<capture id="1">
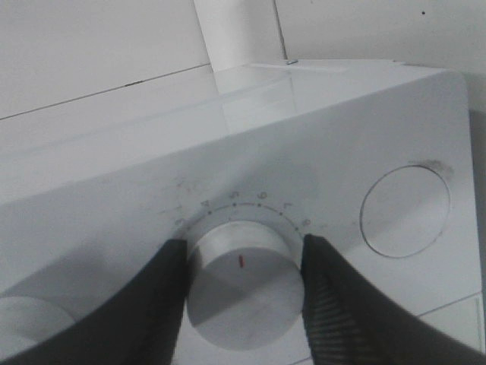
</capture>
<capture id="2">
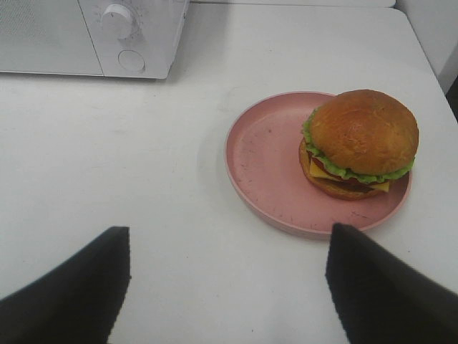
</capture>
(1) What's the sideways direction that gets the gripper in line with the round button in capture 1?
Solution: right
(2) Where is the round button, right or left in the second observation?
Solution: left
